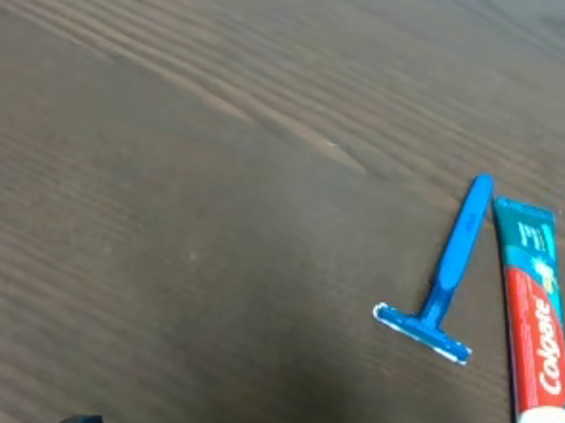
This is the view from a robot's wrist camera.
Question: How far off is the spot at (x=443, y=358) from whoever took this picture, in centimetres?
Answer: 25.2 cm

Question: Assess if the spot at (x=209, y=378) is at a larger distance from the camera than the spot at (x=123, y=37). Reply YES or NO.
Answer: NO

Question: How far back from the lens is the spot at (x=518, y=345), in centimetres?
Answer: 25.2 cm

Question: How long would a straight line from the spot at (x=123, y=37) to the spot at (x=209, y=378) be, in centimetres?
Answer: 19.5 cm

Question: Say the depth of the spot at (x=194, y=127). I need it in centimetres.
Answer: 31.0 cm

